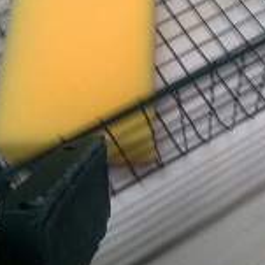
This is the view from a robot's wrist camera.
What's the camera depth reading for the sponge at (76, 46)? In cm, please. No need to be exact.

19 centimeters

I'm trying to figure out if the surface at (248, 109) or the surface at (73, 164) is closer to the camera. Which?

the surface at (73, 164)

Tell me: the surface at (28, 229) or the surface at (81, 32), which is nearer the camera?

the surface at (28, 229)

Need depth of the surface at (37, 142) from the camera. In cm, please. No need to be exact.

17 centimeters

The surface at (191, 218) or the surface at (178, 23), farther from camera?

the surface at (178, 23)

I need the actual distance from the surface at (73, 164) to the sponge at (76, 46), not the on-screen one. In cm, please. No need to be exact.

11 centimeters

